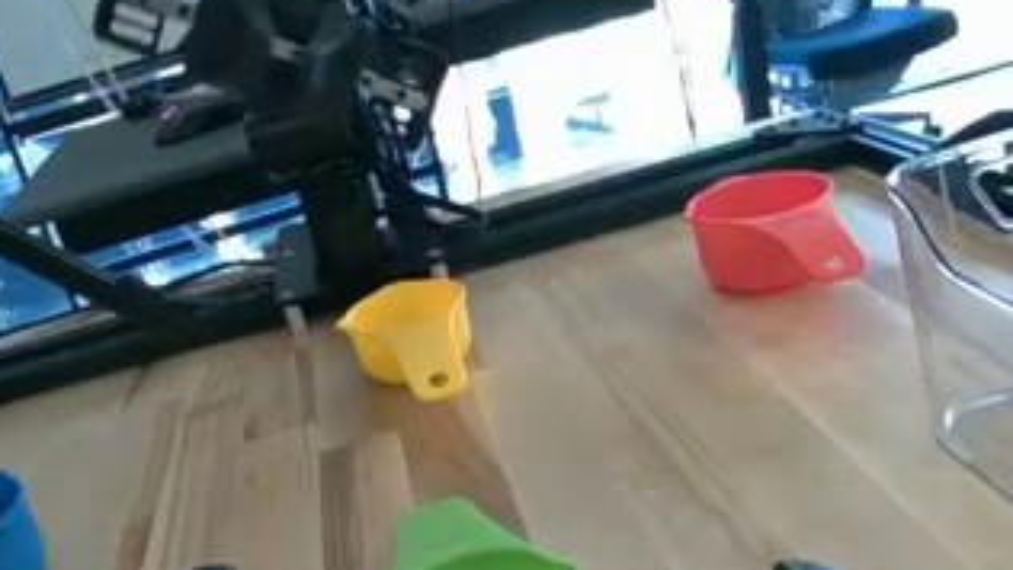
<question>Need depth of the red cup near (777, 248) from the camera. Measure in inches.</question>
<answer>22.6 in</answer>
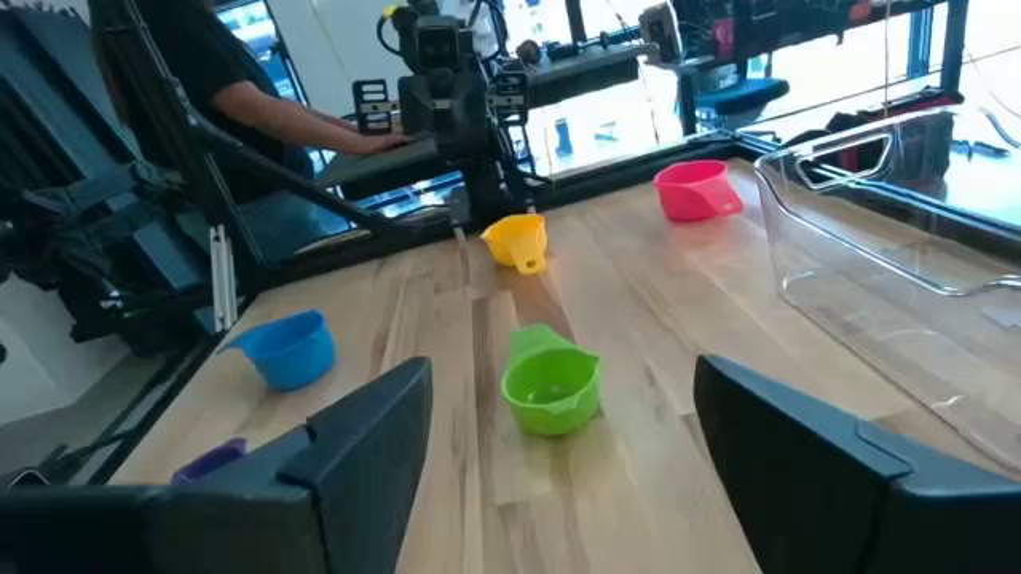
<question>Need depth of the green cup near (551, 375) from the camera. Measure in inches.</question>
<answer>14.8 in</answer>
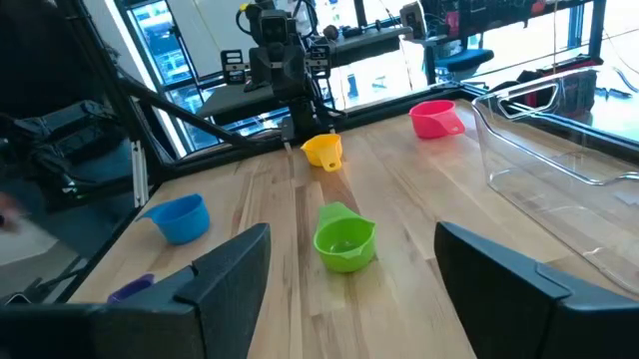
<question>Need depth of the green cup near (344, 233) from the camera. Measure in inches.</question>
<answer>14.8 in</answer>
